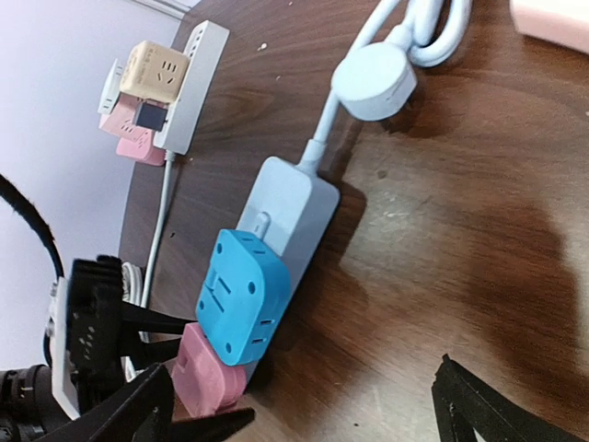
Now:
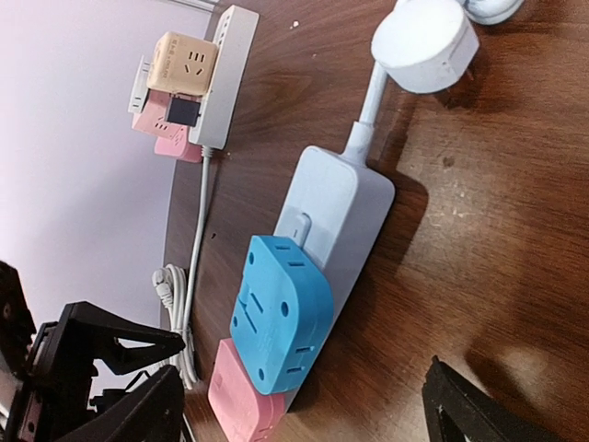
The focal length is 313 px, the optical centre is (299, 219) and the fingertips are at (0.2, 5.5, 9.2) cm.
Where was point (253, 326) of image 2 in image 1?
[220, 306]
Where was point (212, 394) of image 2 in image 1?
[175, 376]
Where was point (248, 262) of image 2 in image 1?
[216, 252]
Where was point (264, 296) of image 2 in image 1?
[232, 279]
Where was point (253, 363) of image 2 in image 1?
[220, 339]
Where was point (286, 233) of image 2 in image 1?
[248, 228]
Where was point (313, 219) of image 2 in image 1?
[272, 217]
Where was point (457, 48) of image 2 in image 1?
[399, 87]
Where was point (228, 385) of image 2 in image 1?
[193, 364]
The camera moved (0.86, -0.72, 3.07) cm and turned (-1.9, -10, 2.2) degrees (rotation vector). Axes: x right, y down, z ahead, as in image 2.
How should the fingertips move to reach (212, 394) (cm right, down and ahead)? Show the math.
Match in image 1: (175, 376)
Lens distortion: large, but it mostly cancels out here
Corrected for the turn = (175, 376) rotated by (1.9, 10, -2.2) degrees = (241, 359)
Disparity in y = 359 - 394 = -35 px
Pixels from centre = 359 - 219 = 140 px
Depth = (focal length · move down - pixels from centre · move ahead) / disparity = (313 · (-0.72) - 140 · 3.07) / (-35) = (-225.36 - 429.8) / (-35) = -655.16 / (-35) = 18.7 cm
Right of the camera ≈ -6.0 cm
Down from the camera ≈ 12.1 cm
Offset = (right, down, depth) - fingertips = (-6.0, 12.1, 18.7) - (0.2, 5.5, 9.2) = (-6.2, 6.6, 9.5) cm
Would closing now pinch that exact spot? no
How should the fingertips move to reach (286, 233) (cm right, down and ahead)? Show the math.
Match in image 1: (248, 228)
Lens distortion: small
Corrected for the turn = (248, 228) rotated by (1.9, 10, -2.2) degrees = (303, 218)
Disparity in x = 303 - 286 = 17 px
Pixels from centre = 303 - 299 = 4 px
Depth = (focal length · move right - pixels from centre · move ahead) / disparity = (313 · 0.86 - 4 · 3.07) / 17 = (269.18 - 12.28) / 17 = 256.9 / 17 = 15.1 cm
Right of the camera = (x - centre x) · depth / focal length = (286 - 299) · 15.1 / 313 = -0.6 cm
Down from the camera = (y - centre y) · depth / focal length = (233 - 219) · 15.1 / 313 = 0.7 cm
Offset = (right, down, depth) - fingertips = (-0.6, 0.7, 15.1) - (0.2, 5.5, 9.2) = (-0.8, -4.8, 5.9) cm
Would closing now pinch that exact spot? no
